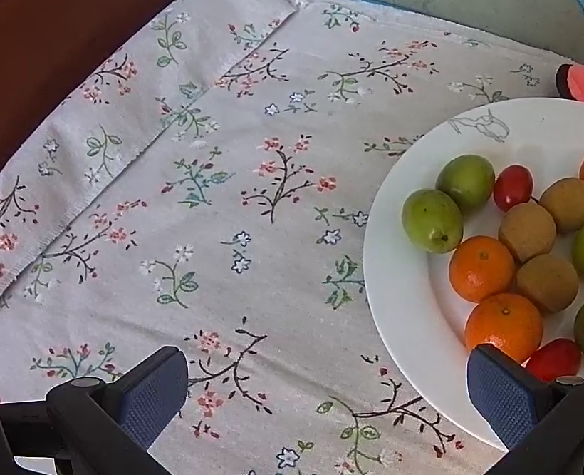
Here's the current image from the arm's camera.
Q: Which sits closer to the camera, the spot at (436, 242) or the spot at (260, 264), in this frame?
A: the spot at (436, 242)
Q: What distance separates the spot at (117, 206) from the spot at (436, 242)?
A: roughly 7.4 inches
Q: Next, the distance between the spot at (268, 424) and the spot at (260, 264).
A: roughly 3.2 inches
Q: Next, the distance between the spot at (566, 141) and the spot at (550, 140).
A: roughly 0.4 inches
